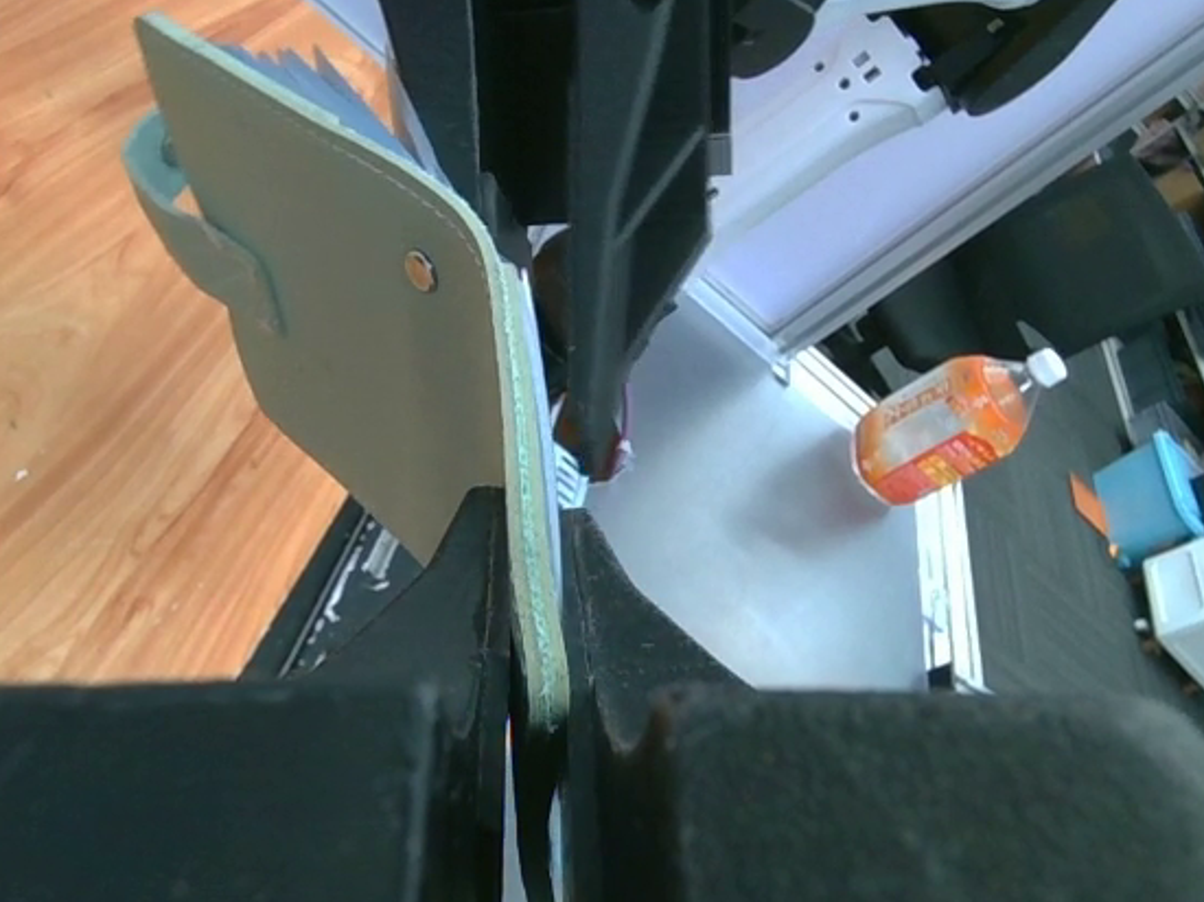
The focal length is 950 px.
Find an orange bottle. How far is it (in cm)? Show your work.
Pixel: (946, 425)
Opposite edges: (859, 470), (1063, 363)
Span in the image = sqrt((1063 - 859)**2 + (470 - 363)**2) = 230 px
Actual span ~ 20.1 cm
Distance from the camera = focal length * actual span / span in the image = 950 * 20.1 / 230 = 83.0 cm
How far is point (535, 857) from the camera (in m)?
0.101
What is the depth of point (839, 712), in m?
0.033
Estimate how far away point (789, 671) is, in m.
0.713
